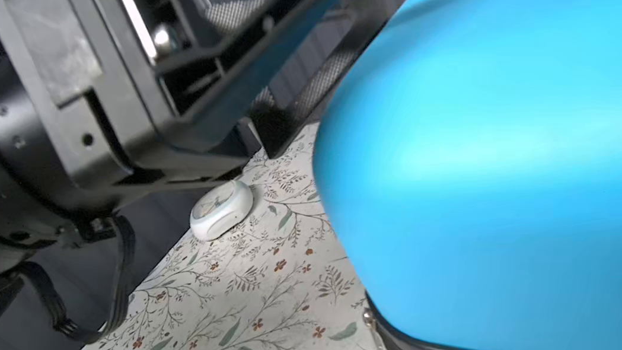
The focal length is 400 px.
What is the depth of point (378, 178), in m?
0.118
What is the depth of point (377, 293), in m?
0.155
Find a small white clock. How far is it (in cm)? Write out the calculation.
Pixel: (223, 208)
Edge pixels: (191, 229), (250, 189)
Span in pixels = sqrt((250 - 191)^2 + (229 - 189)^2) = 71 px
Actual span: about 10.3 cm
Distance = focal length * actual span / span in pixels = 400 * 10.3 / 71 = 58.0 cm
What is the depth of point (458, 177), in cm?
10.3
